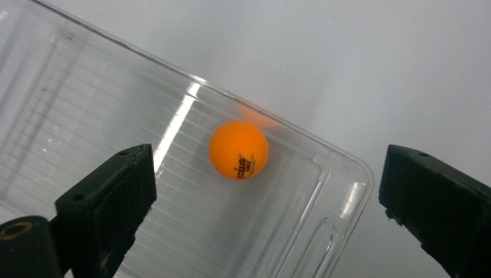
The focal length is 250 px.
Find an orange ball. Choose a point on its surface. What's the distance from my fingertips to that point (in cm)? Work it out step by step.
Where the fingertips would meet: at (266, 155), depth: about 11.4 cm
Orange ball: at (239, 148), depth: about 15.6 cm
Forward = object depth - fingertip depth = 15.6 - 11.4 = 4.2 cm
Right of the fingertips: about -1.4 cm
Down from the fingertips: about -0.1 cm
Straight-line distance = sqrt(forward^2 + right^2 + down^2) = sqrt(4.2^2 + (-1.4)^2 + (-0.1)^2) = 4.4 cm
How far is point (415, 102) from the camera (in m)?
0.194
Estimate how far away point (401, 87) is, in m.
0.195
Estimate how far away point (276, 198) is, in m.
0.199
